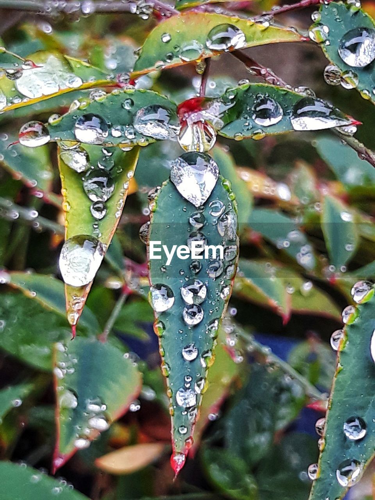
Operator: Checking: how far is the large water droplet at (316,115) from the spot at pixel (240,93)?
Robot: 0.4 inches
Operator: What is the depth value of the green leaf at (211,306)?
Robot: 3.5 inches
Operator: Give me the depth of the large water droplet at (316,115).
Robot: 3.7 inches
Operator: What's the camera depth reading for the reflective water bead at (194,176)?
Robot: 3.6 inches
